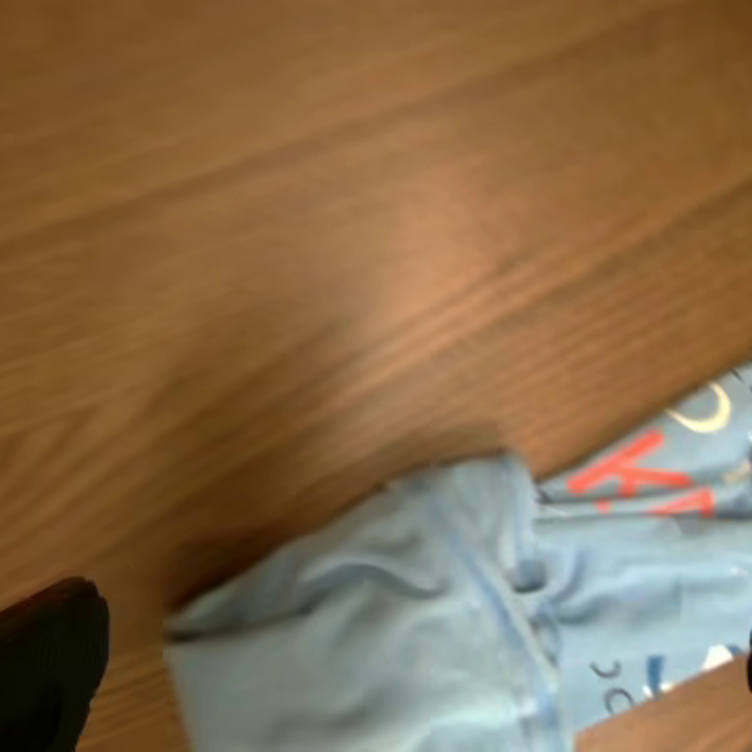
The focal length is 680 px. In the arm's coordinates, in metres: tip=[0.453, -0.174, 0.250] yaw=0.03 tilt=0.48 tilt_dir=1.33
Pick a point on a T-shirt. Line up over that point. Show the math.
T-shirt: pixel (640, 565)
Spot straight below the gripper: (361, 446)
Offset right in the picture ≈ 0.142 m
Offset up in the picture ≈ -0.060 m
Picture right, in the arm's axes = (cos(yaw), sin(yaw)) = (cos(0.03), sin(0.03)) = (1.000, 0.030)
Picture up, in the arm's axes = (-sin(yaw), cos(yaw)) = (-0.030, 1.000)
Move = offset right × picture right + offset up × picture up = 0.142 × (1.000, 0.030) + (-0.060) × (-0.030, 1.000) = (0.144, -0.056) m
Target = tip + move = (0.453, -0.174) + (0.144, -0.056) = (0.597, -0.230) m
Length of the move = √(0.144² + (-0.056)²) = 0.155 m
Lined up before the move (within 0.02 m)? 0.155 ≥ 0.02, so no
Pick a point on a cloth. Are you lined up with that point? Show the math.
Cloth: pixel (431, 679)
Spot straight below the gripper: (361, 446)
Offset right in the picture ≈ 0.032 m
Offset up in the picture ≈ -0.105 m
Picture right, in the arm's axes = (cos(yaw), sin(yaw)) = (cos(0.03), sin(0.03)) = (1.000, 0.030)
Picture up, in the arm's axes = (-sin(yaw), cos(yaw)) = (-0.030, 1.000)
Move = offset right × picture right + offset up × picture up = 0.032 × (1.000, 0.030) + (-0.105) × (-0.030, 1.000) = (0.035, -0.104) m
Target = tip + move = (0.453, -0.174) + (0.035, -0.104) = (0.488, -0.278) m
Length of the move = √(0.035² + (-0.104)²) = 0.110 m
Lined up (within 0.02 m)? 0.110 ≥ 0.02, so no
